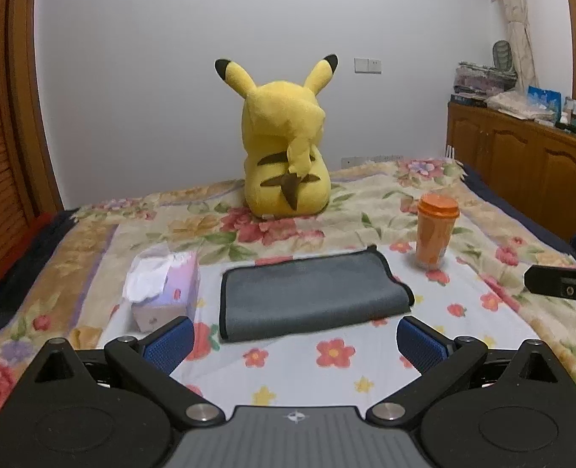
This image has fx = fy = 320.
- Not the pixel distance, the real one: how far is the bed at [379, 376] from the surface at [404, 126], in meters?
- 1.838 m.
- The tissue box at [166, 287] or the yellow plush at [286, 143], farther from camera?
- The yellow plush.
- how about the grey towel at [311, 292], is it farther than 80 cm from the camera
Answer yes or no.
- No.
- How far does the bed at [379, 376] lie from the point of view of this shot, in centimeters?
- 36.8 cm.
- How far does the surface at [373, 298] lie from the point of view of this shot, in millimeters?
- 476 mm.
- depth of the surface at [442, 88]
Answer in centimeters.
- 174.7 cm.
